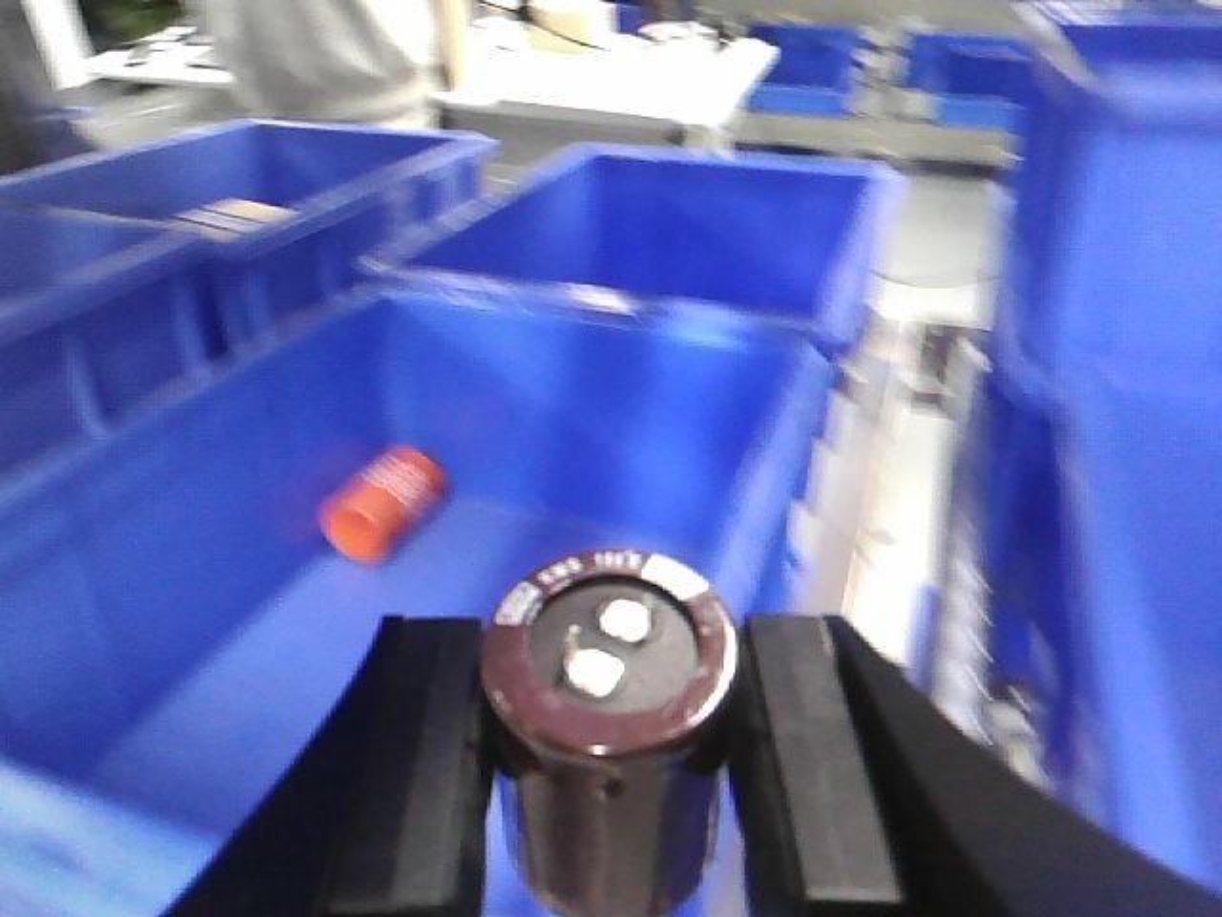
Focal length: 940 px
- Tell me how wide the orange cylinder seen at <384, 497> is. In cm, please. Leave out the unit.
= 5.2
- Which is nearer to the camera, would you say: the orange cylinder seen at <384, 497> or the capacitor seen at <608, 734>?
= capacitor
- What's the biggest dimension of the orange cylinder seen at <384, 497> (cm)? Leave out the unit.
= 9.4
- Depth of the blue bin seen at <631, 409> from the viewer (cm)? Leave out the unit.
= 63.1
